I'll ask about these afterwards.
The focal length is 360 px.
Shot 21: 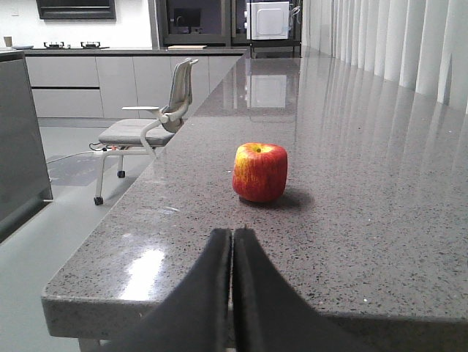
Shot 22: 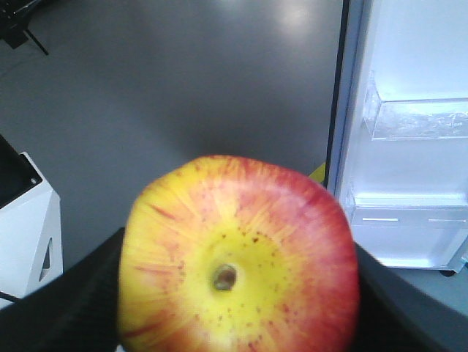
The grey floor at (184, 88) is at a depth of 1.95 m.
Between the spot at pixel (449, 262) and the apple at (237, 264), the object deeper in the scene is the spot at pixel (449, 262).
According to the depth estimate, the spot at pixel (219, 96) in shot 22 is 1.87 m from the camera.
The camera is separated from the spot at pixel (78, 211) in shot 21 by 2.27 m.
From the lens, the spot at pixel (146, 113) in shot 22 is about 1.84 m away.
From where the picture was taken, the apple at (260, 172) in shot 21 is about 0.42 m away.
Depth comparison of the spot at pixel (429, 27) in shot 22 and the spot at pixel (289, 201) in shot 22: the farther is the spot at pixel (429, 27) in shot 22.
